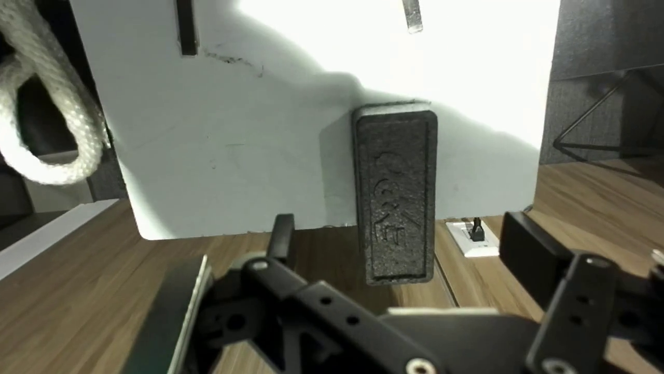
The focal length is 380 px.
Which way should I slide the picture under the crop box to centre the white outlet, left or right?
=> left
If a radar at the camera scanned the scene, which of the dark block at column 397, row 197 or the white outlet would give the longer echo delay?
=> the white outlet
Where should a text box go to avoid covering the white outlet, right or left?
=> left
